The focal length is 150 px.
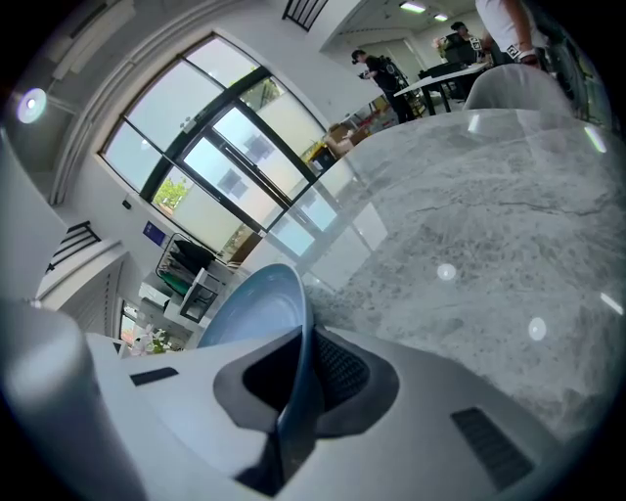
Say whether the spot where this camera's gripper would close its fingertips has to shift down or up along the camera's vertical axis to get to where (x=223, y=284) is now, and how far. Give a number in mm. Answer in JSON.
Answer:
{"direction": "down", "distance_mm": 402}

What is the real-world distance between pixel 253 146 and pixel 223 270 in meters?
2.364

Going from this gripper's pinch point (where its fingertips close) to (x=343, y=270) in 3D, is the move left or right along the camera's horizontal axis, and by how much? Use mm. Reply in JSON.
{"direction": "right", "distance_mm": 40}

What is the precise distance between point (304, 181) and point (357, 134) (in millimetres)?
1382

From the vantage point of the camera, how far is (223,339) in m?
0.169

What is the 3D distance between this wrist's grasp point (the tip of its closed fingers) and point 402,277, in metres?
0.084

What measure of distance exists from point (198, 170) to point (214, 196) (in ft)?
1.935

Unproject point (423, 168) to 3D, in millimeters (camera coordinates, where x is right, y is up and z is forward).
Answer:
(144, 112, 150)

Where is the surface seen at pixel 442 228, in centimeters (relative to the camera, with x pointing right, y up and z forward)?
(10.8, 2.1, 9.8)

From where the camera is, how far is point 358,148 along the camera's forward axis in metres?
0.368

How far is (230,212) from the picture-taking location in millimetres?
2630

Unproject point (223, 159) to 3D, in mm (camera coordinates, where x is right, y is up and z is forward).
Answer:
(-1635, 1741, 2217)

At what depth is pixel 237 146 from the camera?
2208 millimetres

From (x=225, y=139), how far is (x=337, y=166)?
300.4cm

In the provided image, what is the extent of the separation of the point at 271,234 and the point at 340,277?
1.032 feet

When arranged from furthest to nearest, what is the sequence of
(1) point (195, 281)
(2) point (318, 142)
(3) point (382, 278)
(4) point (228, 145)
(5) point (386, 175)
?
(2) point (318, 142) → (4) point (228, 145) → (1) point (195, 281) → (5) point (386, 175) → (3) point (382, 278)

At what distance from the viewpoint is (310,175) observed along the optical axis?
9.430 ft

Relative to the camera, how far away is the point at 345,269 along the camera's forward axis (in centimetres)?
15.0

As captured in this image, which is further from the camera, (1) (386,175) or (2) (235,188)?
(2) (235,188)

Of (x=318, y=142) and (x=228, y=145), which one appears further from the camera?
(x=318, y=142)

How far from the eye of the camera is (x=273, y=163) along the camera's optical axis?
2572 mm

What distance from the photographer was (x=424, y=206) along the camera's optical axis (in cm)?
12.3

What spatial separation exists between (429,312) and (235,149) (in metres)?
3.261

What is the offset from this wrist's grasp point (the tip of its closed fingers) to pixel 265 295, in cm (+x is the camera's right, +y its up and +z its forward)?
(-5.2, 0.1, 7.3)

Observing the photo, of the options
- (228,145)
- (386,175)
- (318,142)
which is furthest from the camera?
(318,142)

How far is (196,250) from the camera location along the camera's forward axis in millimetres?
2052

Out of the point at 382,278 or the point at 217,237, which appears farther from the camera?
the point at 217,237
